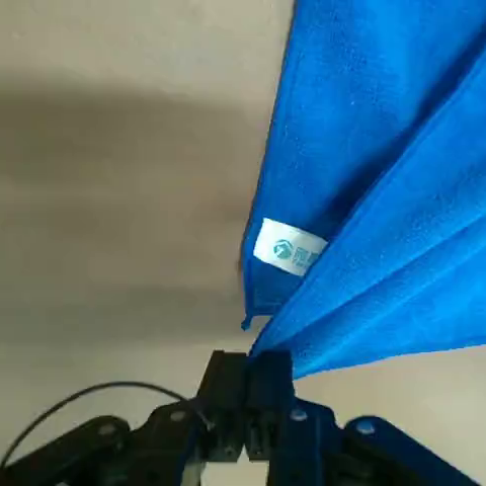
A grasp on the small white tag requires a jaw opening of about 2.2 cm.
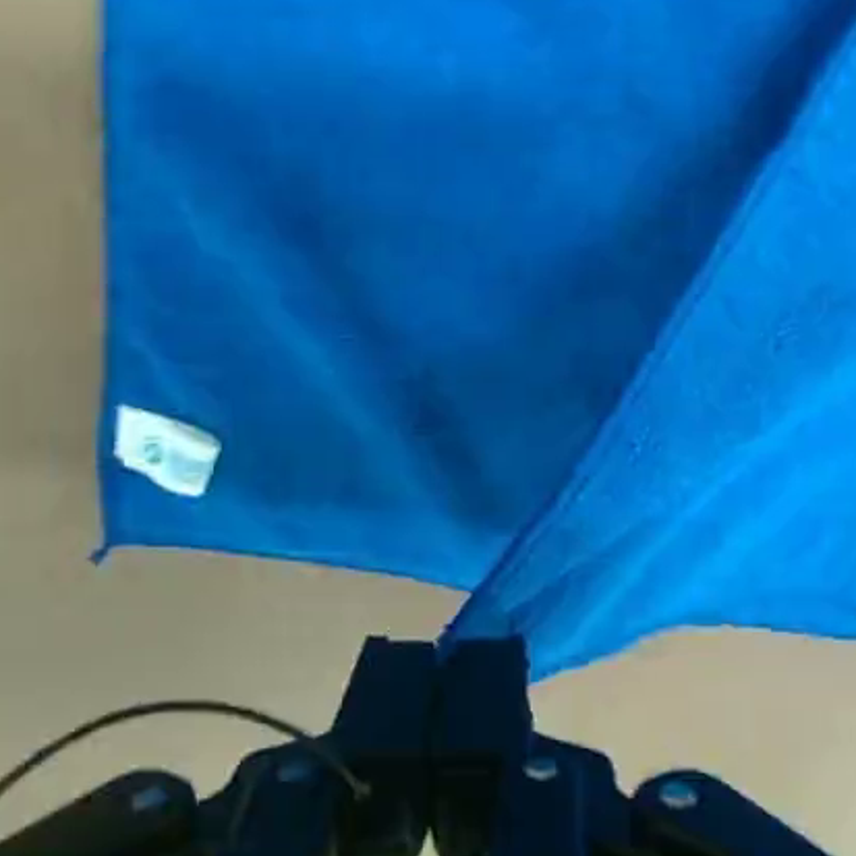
A grasp on the tag requires a jaw opening of about 3.3 cm.
